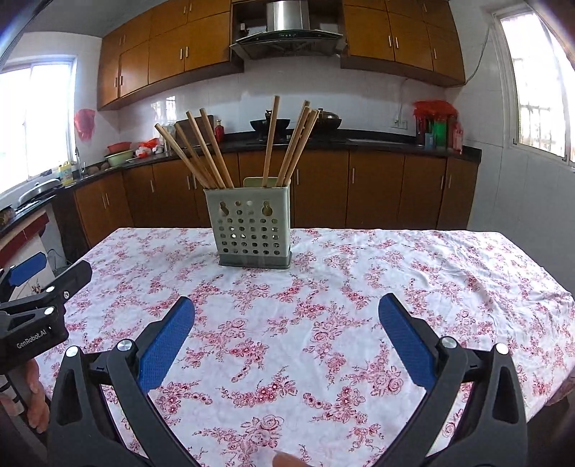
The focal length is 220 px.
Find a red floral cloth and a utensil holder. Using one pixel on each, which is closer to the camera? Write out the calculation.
Red floral cloth: pixel (288, 362), depth ≈ 20.9 cm
Utensil holder: pixel (248, 218), depth ≈ 33.5 cm
Compare the depths: 20.9 < 33.5
Answer: red floral cloth
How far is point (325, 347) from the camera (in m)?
0.226
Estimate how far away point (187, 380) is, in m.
0.179
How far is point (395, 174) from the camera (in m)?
1.375
